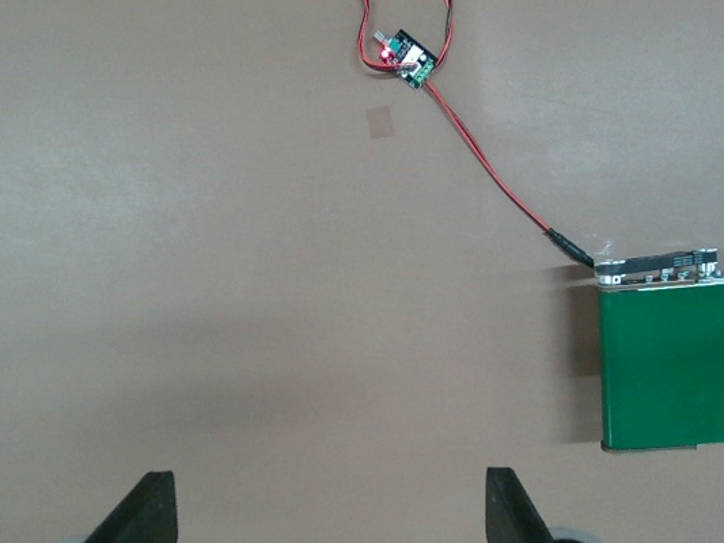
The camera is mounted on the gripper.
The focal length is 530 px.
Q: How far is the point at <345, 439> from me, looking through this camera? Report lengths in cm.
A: About 56.1 centimetres.
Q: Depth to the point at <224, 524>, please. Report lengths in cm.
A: It's 57.8 centimetres away.
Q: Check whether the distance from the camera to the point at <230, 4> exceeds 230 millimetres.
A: Yes.
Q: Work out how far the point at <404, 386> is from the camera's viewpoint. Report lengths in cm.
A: 55.2 centimetres from the camera.
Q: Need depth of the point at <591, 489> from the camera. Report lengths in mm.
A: Somewhere near 553 millimetres.
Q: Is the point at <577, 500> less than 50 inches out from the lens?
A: Yes.
